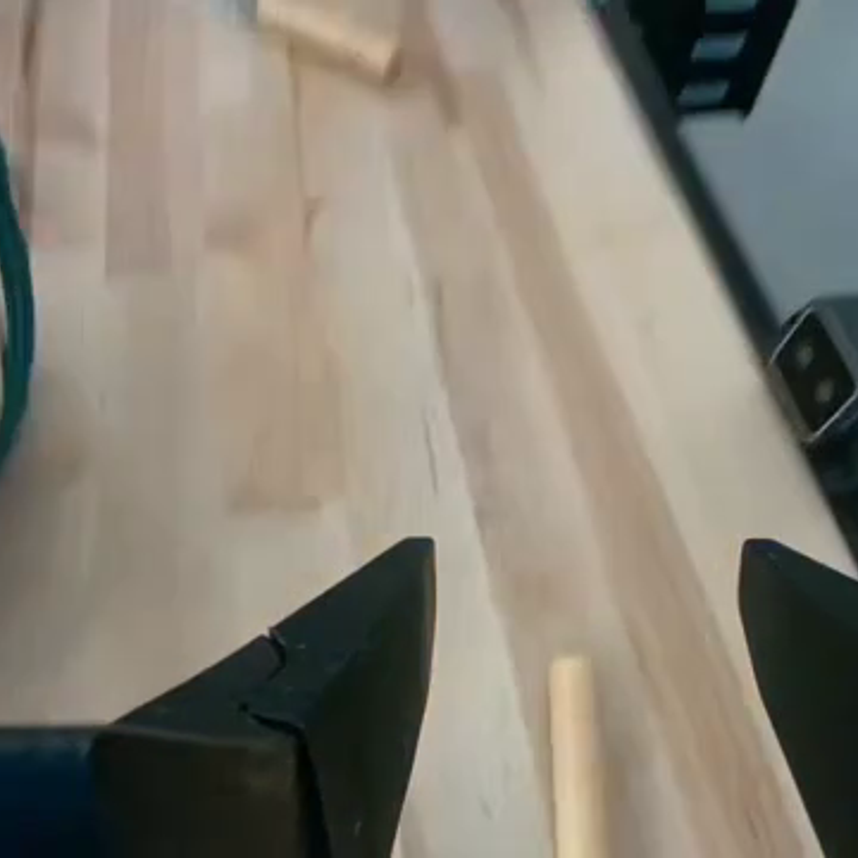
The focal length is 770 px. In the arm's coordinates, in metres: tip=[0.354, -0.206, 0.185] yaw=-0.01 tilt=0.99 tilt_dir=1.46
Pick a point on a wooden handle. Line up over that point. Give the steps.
Wooden handle: pixel (573, 751)
Where the gripper would land: (480, 807)
Offset right in the picture ≈ 0.028 m
Offset up in the picture ≈ 0.014 m
Picture right, in the arm's axes = (cos(yaw), sin(yaw)) = (cos(-0.01), sin(-0.01)) = (1.000, -0.010)
Picture up, in the arm's axes = (-sin(yaw), cos(yaw)) = (0.010, 1.000)
Move = offset right × picture right + offset up × picture up = 0.028 × (1.000, -0.010) + 0.014 × (0.010, 1.000) = (0.028, 0.014) m
New position = tip + move = (0.354, -0.206) + (0.028, 0.014) = (0.382, -0.192) m
Length of the move = √(0.028² + 0.014²) = 0.031 m
Already lined up (within 0.02 m)? 0.031 ≥ 0.02, so no
